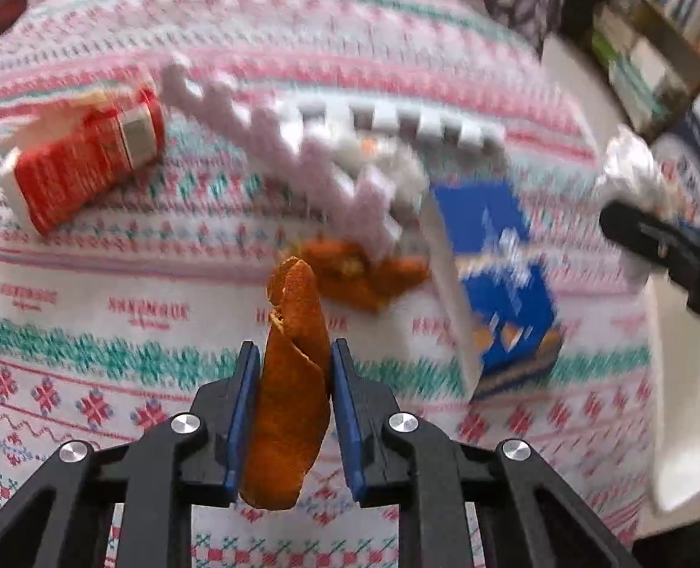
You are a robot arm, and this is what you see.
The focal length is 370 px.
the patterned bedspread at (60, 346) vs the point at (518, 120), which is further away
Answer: point at (518, 120)
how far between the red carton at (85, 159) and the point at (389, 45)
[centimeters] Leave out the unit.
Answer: 23.3
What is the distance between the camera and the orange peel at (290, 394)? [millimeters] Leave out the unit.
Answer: 104
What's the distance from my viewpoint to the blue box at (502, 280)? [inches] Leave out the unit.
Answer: 6.7
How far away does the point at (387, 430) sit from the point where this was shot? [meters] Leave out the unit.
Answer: 0.078
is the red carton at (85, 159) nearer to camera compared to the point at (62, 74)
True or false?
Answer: true
